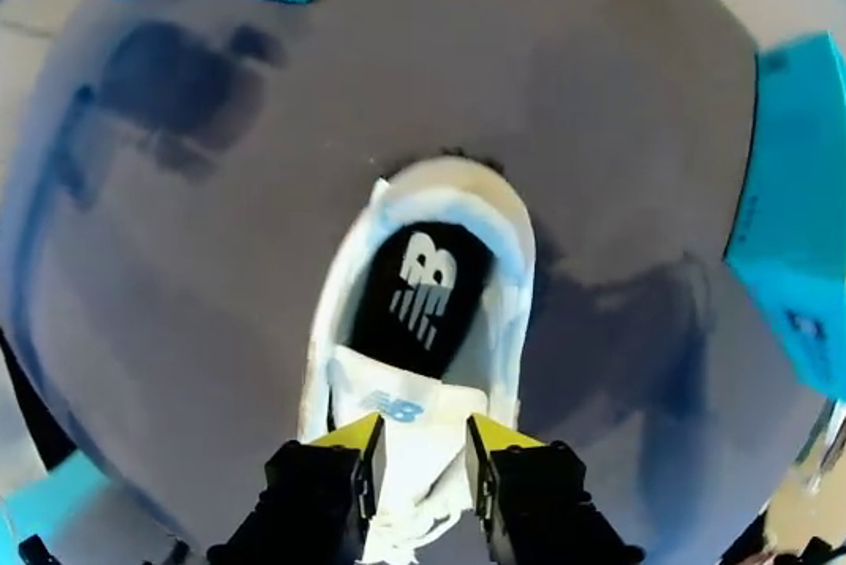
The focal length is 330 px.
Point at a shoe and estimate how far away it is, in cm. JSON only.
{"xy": [421, 322], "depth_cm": 17.6}
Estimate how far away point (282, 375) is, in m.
0.225
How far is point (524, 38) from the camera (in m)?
0.181
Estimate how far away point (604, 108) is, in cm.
19.1
